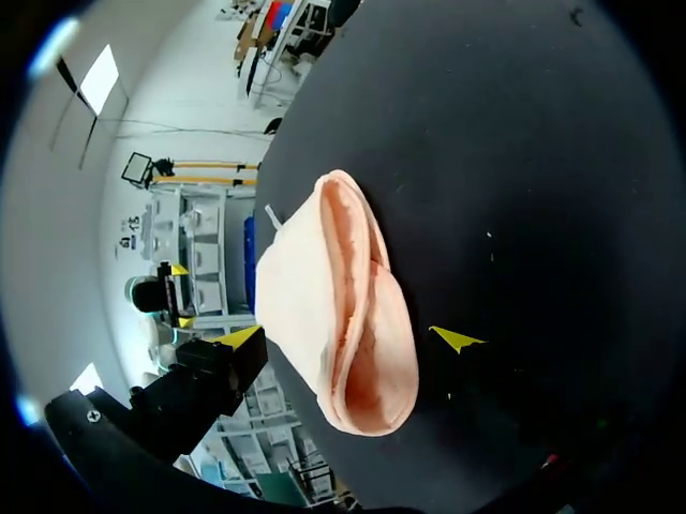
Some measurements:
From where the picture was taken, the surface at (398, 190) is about 12.6 cm away.
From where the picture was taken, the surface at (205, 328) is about 167.0 cm away.
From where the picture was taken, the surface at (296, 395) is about 37.6 cm away.
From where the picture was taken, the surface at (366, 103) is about 15.0 cm away.
